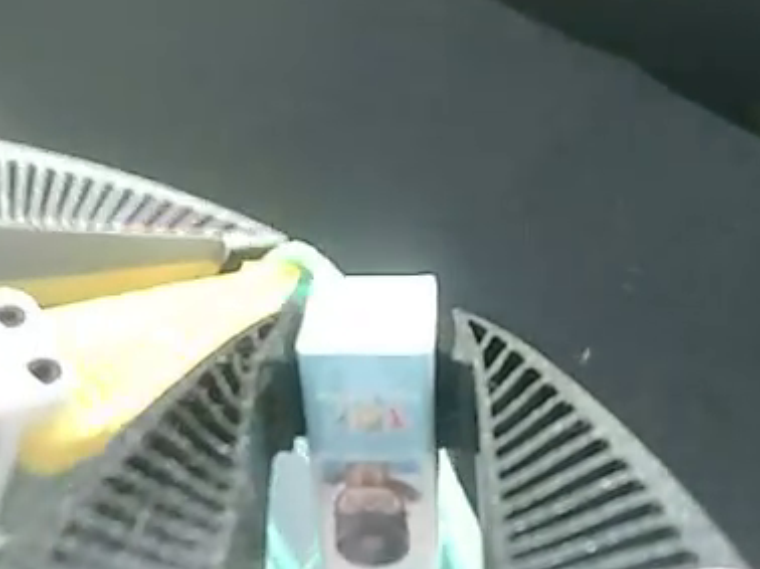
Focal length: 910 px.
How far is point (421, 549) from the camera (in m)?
0.128
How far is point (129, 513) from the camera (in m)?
0.088
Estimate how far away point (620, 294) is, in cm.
47.3
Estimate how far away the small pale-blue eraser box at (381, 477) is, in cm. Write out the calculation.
Real span ≈ 1.6 cm
Edge pixels: (313, 478), (434, 477)
Apparent span = √((434 - 313)² + (478 - 477)²) = 121 px
Depth = focal length × real span / apparent span = 910 × 1.6 / 121 = 12.0 cm
